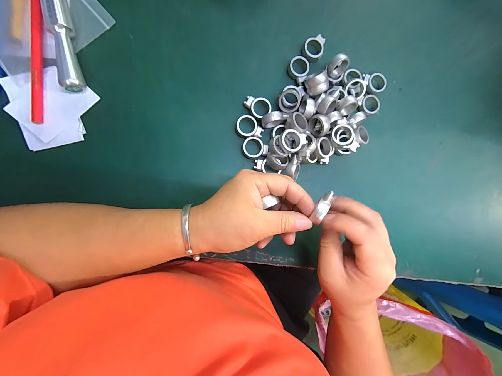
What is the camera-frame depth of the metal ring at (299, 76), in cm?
26.7
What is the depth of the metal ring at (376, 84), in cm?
28.3
